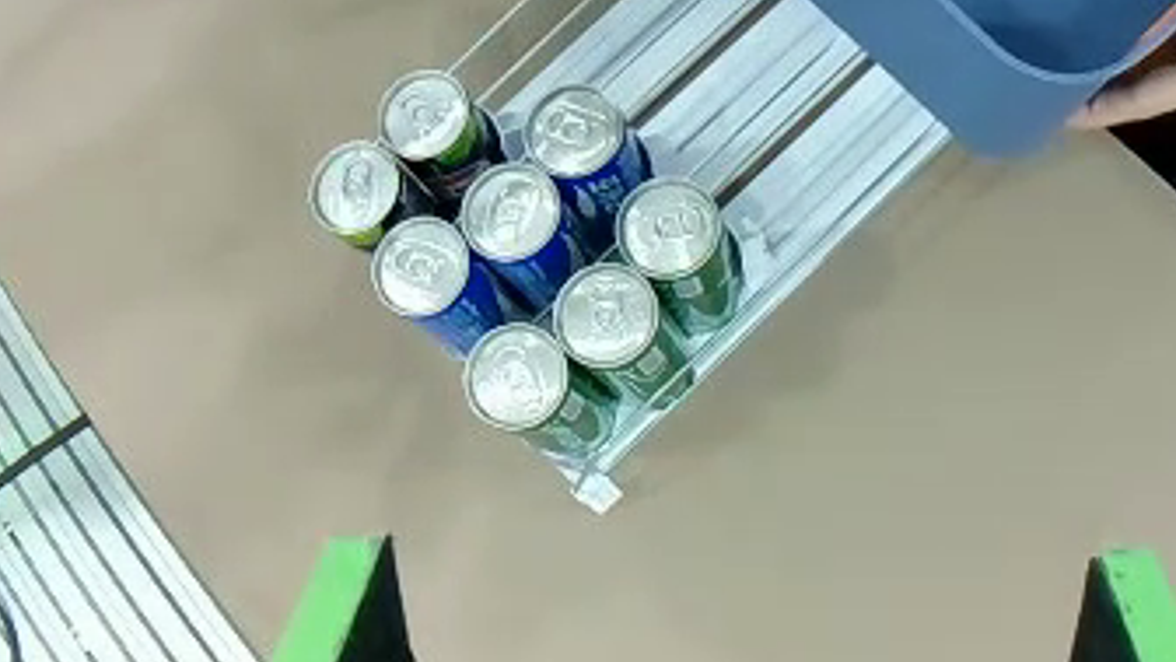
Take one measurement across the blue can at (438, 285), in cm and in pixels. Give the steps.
Physical size ≈ 4.6 cm
Edges: (404, 313), (475, 256)
Size in the image = √((475 − 404)² + (313 − 256)²) = 91 px
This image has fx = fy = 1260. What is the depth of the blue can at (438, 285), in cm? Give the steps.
Distance = focal length × physical size ÷ size in the image = 1260 × 4.6 ÷ 91 = 63.7 cm
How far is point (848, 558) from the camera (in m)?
0.69
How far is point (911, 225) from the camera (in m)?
0.74
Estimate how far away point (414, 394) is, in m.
0.75
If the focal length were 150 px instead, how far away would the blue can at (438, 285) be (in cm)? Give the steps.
Distance = focal length × physical size ÷ size in the image = 150 × 4.6 ÷ 91 = 7.6 cm
